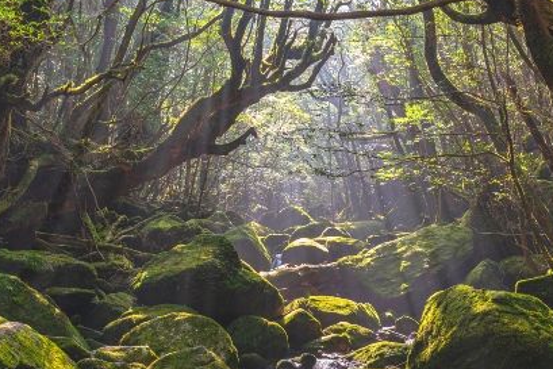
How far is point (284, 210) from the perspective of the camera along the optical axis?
5425 centimetres

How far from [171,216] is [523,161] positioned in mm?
13380

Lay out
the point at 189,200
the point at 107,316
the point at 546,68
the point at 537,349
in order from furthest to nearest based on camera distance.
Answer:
the point at 189,200 > the point at 107,316 > the point at 537,349 > the point at 546,68

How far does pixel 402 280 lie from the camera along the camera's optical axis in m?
21.9

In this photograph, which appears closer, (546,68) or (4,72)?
(546,68)

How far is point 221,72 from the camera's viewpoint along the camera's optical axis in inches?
1192

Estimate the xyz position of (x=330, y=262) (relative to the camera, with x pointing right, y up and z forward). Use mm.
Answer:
(2092, -3032, 26920)

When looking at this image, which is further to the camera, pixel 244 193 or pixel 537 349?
pixel 244 193

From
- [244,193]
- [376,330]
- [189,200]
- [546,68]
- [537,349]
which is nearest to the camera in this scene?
[546,68]

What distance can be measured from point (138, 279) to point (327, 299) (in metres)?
6.05

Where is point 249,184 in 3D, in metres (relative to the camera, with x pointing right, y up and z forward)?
(-1.87, -0.01, 48.89)

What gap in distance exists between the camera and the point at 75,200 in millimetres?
17940

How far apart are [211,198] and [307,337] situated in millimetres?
20843

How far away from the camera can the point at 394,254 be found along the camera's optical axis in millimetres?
23433

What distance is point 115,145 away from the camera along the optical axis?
728 inches

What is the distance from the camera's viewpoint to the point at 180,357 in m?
9.25

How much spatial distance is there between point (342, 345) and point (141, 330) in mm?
5793

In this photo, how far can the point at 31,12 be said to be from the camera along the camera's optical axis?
1534 centimetres

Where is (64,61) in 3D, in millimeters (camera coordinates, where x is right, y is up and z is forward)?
(-8416, 4878, 28437)

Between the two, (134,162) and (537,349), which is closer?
(537,349)

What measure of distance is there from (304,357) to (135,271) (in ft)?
20.3

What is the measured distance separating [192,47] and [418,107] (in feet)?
61.1

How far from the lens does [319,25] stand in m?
20.5
